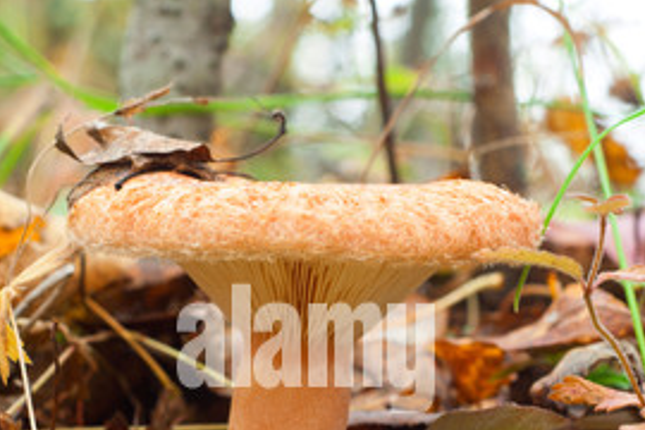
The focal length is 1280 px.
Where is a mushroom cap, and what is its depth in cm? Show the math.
Pixel: (304, 220)
Endpoints: (70, 216), (538, 225)
Size in the image = √((538 - 70)² + (225 - 216)²) = 468 px
True size ≈ 8.1 cm
Depth = focal length × true size / size in the image = 1280 × 8.1 / 468 = 22.2 cm
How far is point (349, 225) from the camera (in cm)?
21.6
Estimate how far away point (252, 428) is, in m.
0.265
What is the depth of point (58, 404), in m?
0.321
